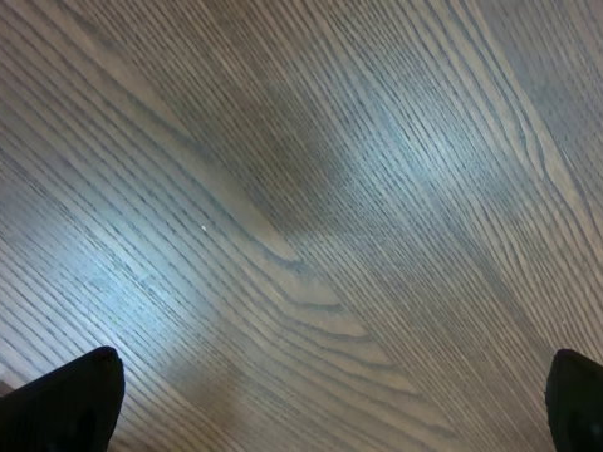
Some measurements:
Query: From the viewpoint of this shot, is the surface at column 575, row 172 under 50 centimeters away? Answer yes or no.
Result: Yes.
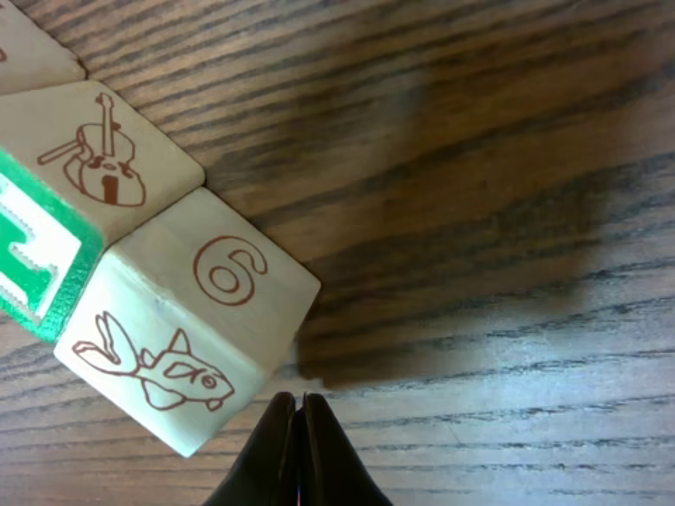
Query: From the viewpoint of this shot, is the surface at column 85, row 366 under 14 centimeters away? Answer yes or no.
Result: Yes.
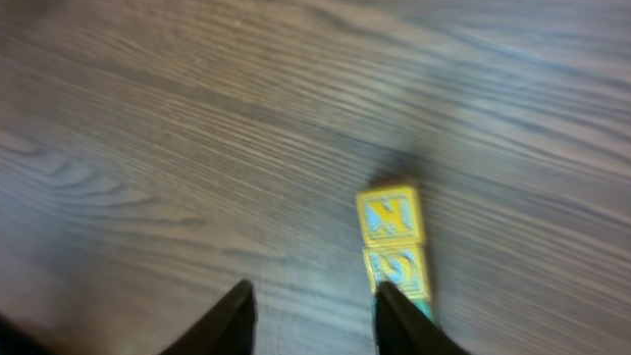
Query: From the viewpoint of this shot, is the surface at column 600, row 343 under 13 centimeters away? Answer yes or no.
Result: No.
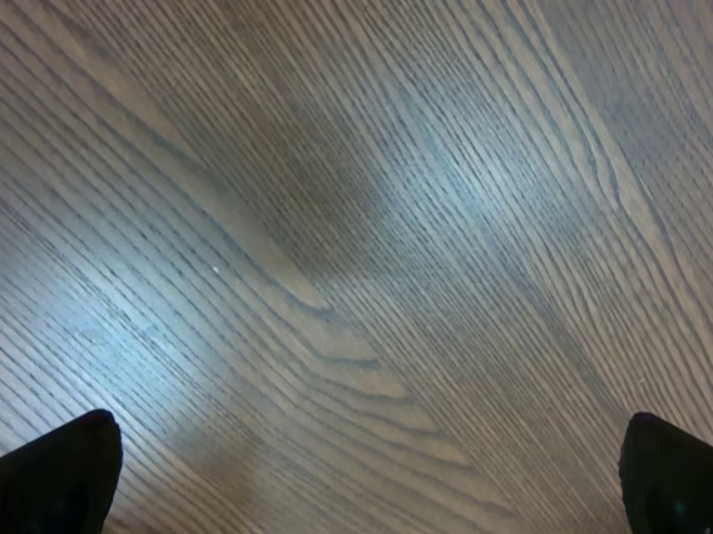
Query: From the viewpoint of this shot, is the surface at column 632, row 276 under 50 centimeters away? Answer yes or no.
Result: Yes.
